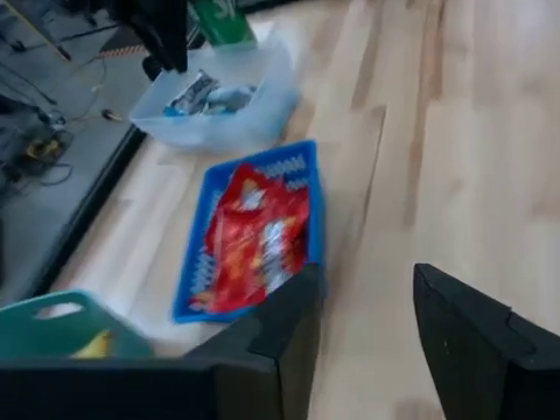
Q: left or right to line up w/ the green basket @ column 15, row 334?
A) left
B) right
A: A
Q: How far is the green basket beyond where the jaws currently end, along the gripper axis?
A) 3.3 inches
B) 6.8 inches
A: B
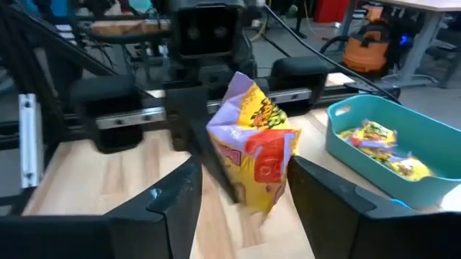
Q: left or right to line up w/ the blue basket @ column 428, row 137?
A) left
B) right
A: B
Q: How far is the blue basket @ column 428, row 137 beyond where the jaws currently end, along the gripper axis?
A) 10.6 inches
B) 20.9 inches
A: A
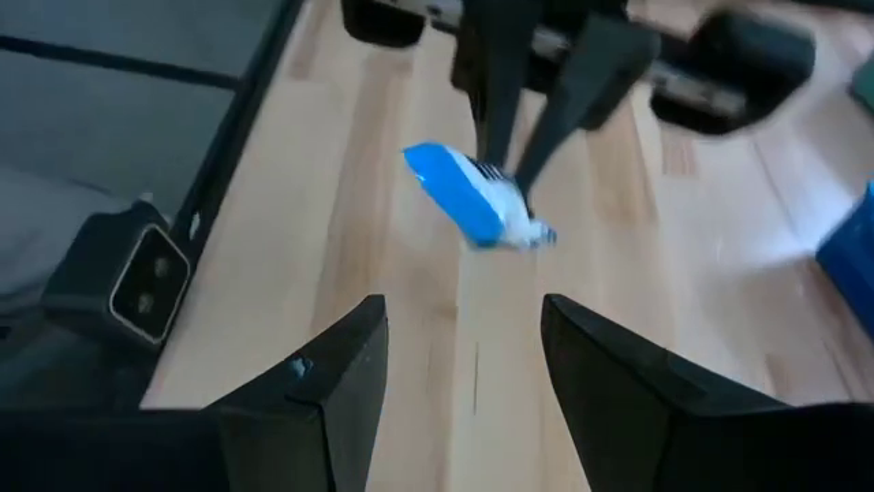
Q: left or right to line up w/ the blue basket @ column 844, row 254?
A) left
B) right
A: B
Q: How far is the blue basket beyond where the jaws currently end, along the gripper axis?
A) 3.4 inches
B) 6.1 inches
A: B
